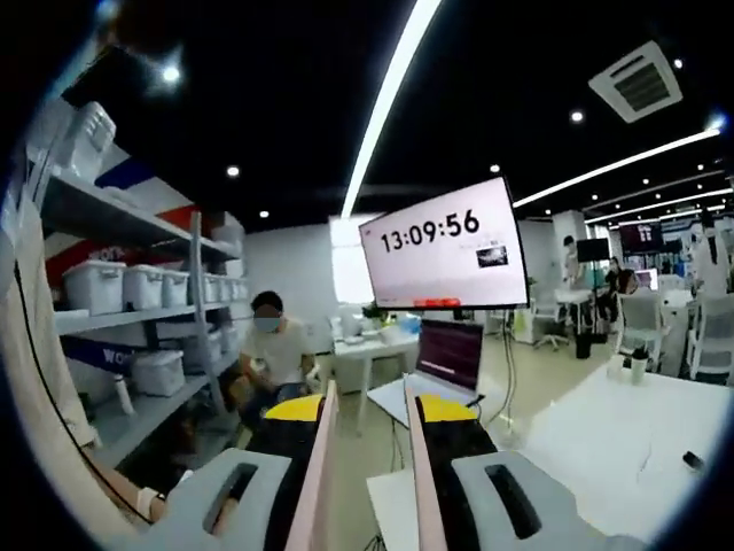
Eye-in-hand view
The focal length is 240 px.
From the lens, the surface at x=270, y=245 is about 424 cm away.
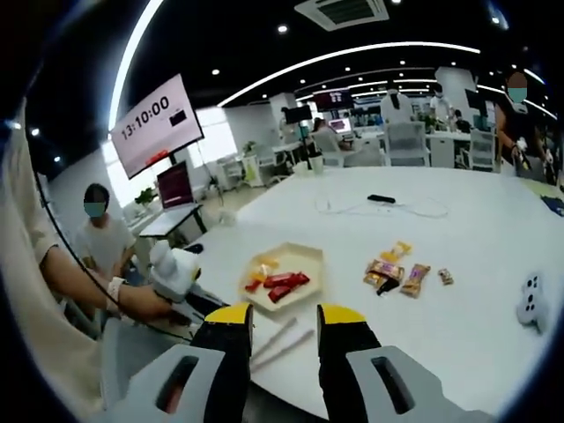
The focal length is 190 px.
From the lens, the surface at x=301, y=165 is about 119 cm away.
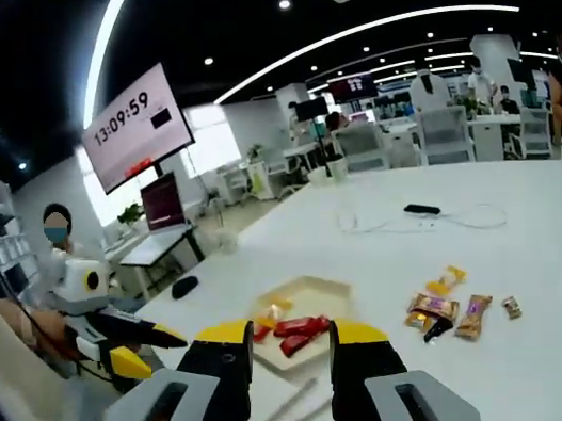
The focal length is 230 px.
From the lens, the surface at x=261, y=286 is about 53 cm away.
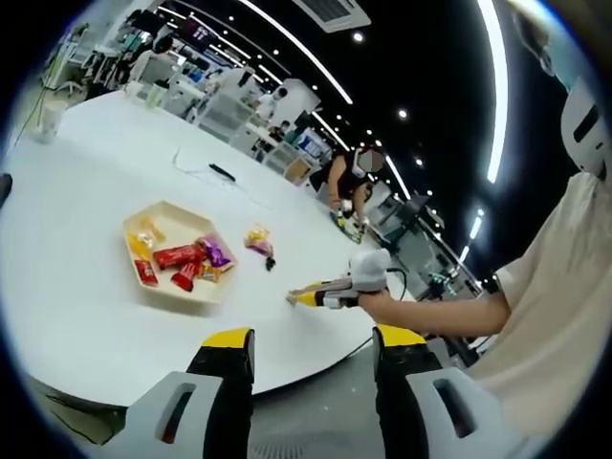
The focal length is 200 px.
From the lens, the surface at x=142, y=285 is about 18 cm away.
